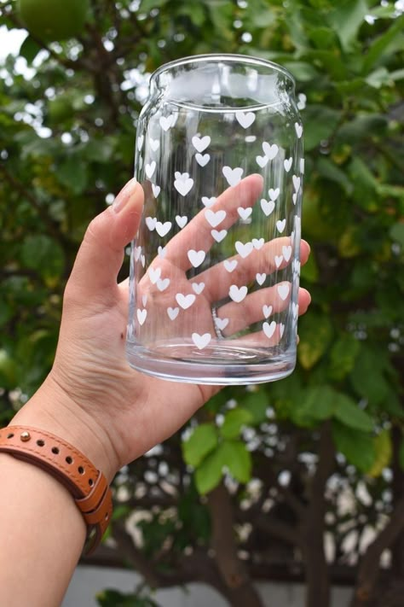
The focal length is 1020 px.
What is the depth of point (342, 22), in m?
0.492
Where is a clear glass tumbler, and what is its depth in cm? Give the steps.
Location: (216, 224)
Edge pixels: (211, 382), (224, 55)
Size in the image = √((224 - 211)² + (382 - 55)²) = 327 px
Physical size ≈ 13.7 cm
Depth = focal length · physical size / size in the image = 1020 · 13.7 / 327 = 42.7 cm
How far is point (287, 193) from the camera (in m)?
0.438
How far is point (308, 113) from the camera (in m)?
0.506
